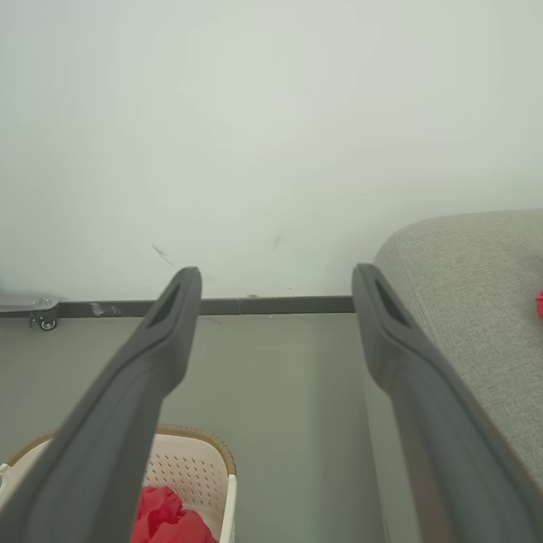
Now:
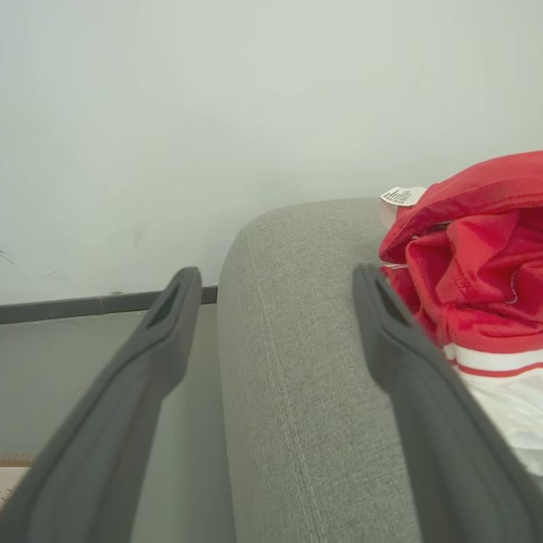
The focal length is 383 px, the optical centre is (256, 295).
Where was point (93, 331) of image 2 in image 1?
[230, 329]
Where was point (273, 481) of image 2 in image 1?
hidden
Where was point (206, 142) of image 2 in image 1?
[351, 156]
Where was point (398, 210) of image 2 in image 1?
out of view
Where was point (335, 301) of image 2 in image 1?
[508, 310]
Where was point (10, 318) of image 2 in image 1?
hidden
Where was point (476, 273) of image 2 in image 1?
out of view
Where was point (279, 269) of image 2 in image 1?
[441, 277]
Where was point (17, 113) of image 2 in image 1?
[188, 136]
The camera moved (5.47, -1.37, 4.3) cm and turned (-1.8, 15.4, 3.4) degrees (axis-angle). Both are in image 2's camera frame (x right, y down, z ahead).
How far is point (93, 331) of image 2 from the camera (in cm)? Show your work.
In image 1: (230, 329)
Lens distortion: small
Corrected for the turn = (230, 329) rotated by (1.8, -15.4, -3.4) degrees = (124, 323)
Disparity in x = 124 - 93 = 31 px
Pixels from centre = 124 - 256 = -132 px
Depth = (focal length * move right - pixels from centre * move ahead) / disparity = (383 * 5.47 - (-132) * 4.3) / 31 = (2095.01 - (-567.6)) / 31 = 2662.61 / 31 = 85.9 cm
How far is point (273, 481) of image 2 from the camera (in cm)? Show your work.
In image 1: hidden, so can't triangulate
Depth by eye ~ 26.3 cm
